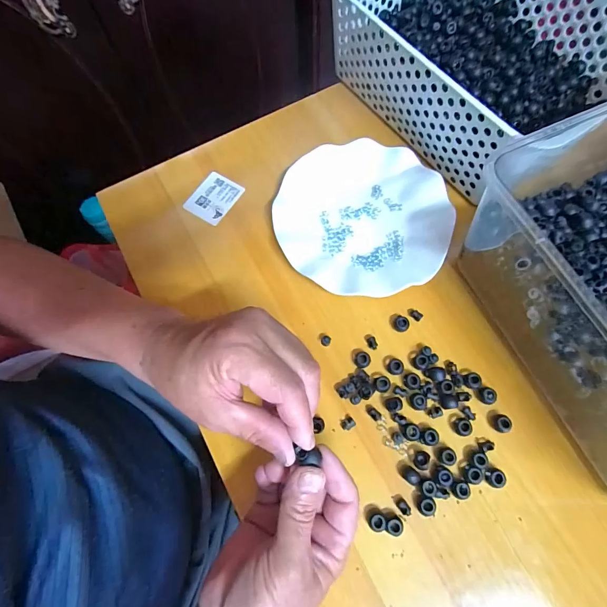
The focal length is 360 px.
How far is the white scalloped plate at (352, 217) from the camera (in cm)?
39.2
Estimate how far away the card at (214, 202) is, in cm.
42.4
